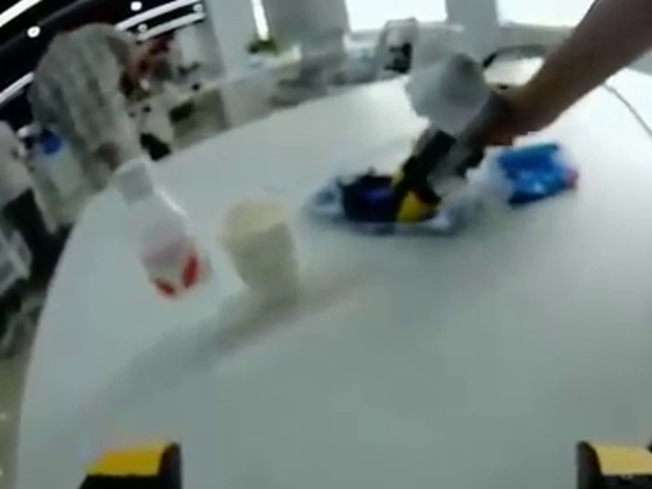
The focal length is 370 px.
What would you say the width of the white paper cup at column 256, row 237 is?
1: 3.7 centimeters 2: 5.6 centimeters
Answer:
2: 5.6 centimeters
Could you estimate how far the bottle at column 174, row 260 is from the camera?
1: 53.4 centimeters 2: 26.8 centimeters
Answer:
2: 26.8 centimeters
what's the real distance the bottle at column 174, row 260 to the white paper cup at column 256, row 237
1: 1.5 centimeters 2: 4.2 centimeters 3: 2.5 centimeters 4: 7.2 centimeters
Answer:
4: 7.2 centimeters
